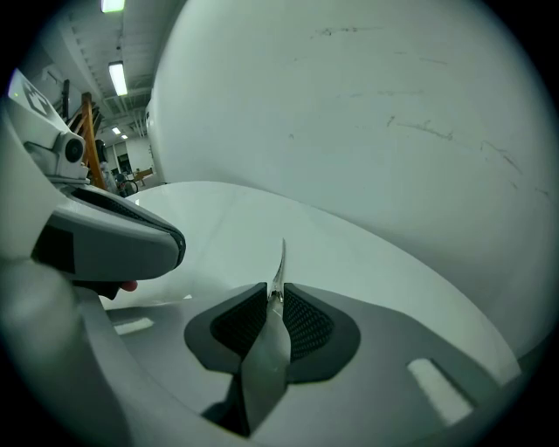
the spot at pixel (x=258, y=225) observed depth ... 21.3 centimetres
more distant of the spot at pixel (x=369, y=243) / the spot at pixel (x=279, y=121) ... The spot at pixel (x=279, y=121)
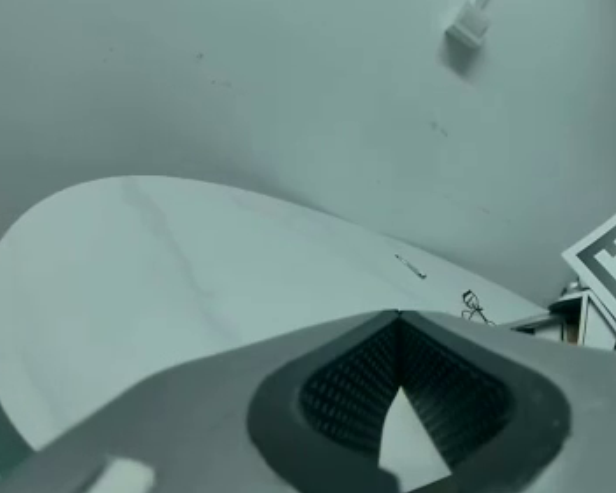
the spot at pixel (x=564, y=144) observed depth ... 51.2 centimetres
more distant of the spot at pixel (x=576, y=157) / the spot at pixel (x=160, y=211) ... The spot at pixel (x=576, y=157)
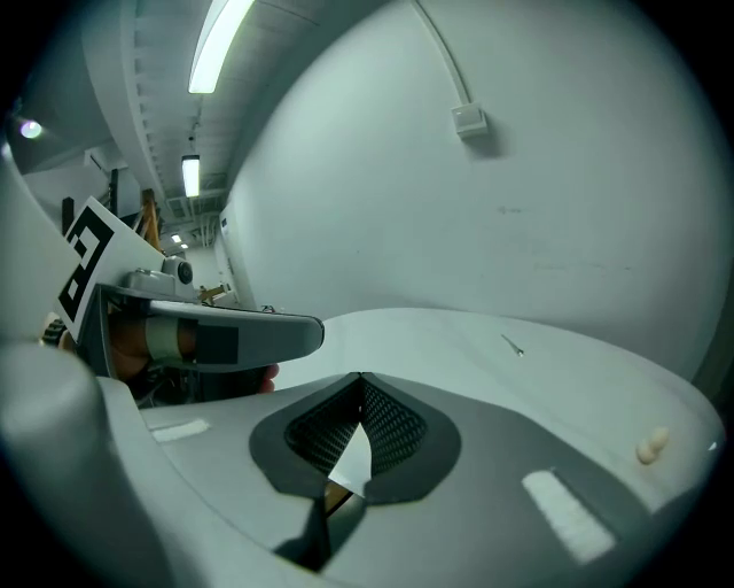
the spot at pixel (x=462, y=353) observed depth ... 34.9 centimetres
more distant of the spot at pixel (x=342, y=372) / the spot at pixel (x=434, y=238) ... The spot at pixel (x=434, y=238)
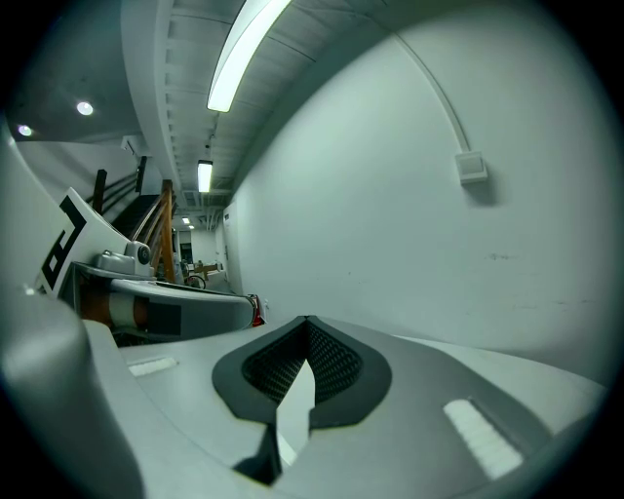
the spot at pixel (x=310, y=260) observed depth ... 91.3 centimetres
more distant of the spot at pixel (x=260, y=247) / the spot at pixel (x=278, y=295) ... The spot at pixel (x=260, y=247)
